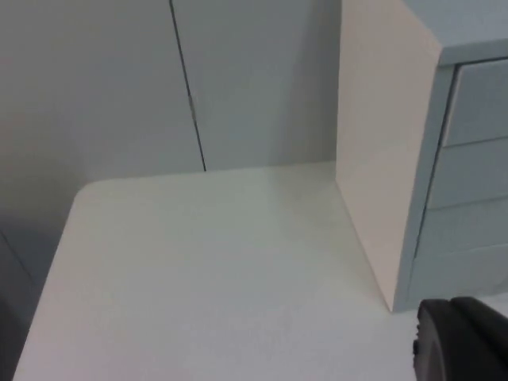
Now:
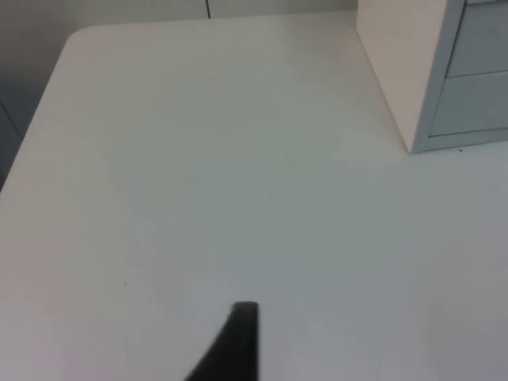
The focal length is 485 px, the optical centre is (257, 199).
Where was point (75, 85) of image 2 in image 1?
[84, 243]
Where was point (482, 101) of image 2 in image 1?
[450, 272]
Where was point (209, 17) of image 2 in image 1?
[204, 170]
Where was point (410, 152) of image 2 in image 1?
[391, 311]
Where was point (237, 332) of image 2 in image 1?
on the gripper
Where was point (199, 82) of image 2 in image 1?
[198, 237]
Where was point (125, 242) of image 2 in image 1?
out of view
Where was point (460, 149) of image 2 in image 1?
hidden
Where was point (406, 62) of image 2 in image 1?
[380, 234]
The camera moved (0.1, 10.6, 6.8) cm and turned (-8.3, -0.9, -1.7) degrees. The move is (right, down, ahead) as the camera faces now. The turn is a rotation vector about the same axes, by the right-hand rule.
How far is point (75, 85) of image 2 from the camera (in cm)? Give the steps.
Match in image 1: (84, 243)
Lens distortion: small
With the camera's turn undone = (84, 243) rotated by (8.3, 0.9, 1.7) degrees = (93, 168)
Shift in y = 168 - 85 = 83 px
Pixels from centre = 168 - 199 = -31 px
Depth = (focal length · move down - pixels from centre · move ahead) / shift = (485 · 10.6 - (-31) · 6.8) / 83 = (5141 - (-210.8)) / 83 = 5351.8 / 83 = 64.5 cm
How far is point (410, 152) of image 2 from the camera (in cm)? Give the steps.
Match in image 1: (391, 311)
Lens distortion: small
With the camera's turn undone = (391, 311) rotated by (8.3, 0.9, 1.7) degrees = (394, 243)
Shift in y = 243 - 152 = 91 px
Pixels from centre = 243 - 199 = 44 px
Depth = (focal length · move down - pixels from centre · move ahead) / shift = (485 · 10.6 - 44 · 6.8) / 91 = (5141 - 299.2) / 91 = 4841.8 / 91 = 53.2 cm
